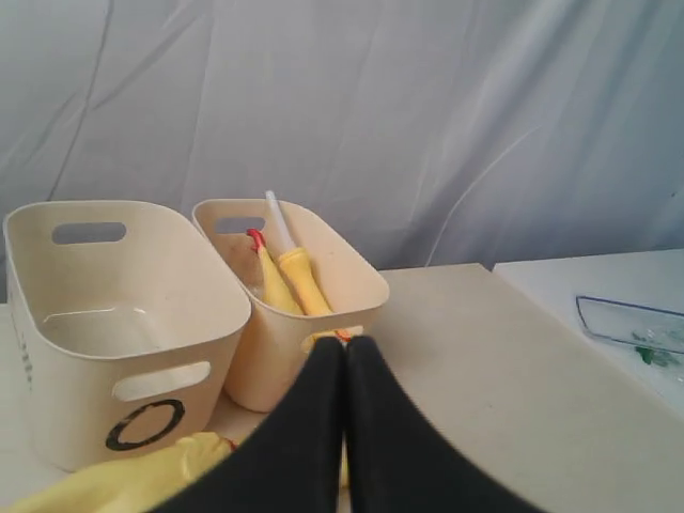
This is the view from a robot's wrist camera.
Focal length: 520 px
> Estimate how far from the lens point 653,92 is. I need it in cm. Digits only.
127.2
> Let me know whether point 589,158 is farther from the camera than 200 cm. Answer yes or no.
no
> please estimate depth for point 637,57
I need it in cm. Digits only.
116.7
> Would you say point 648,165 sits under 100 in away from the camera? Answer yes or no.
yes
